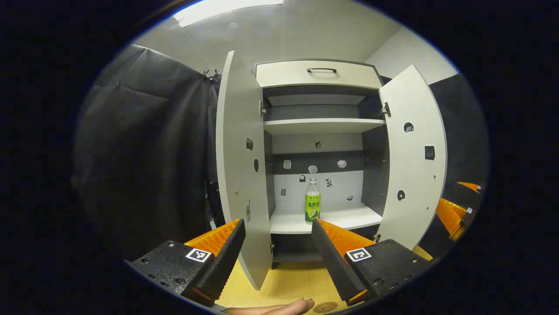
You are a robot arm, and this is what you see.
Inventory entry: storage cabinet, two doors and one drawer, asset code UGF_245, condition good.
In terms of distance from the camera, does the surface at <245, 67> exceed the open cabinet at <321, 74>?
no
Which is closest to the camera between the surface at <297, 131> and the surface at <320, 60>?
the surface at <320, 60>
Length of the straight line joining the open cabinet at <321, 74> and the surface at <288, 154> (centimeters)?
around 45 centimeters
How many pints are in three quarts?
There are six pints in three quarts.
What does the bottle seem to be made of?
Clear plastic
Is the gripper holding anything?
No, the gripper is open and isn't holding anything.
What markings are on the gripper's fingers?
Black and white square tags
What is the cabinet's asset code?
The cabinet's asset code is UGF_245.
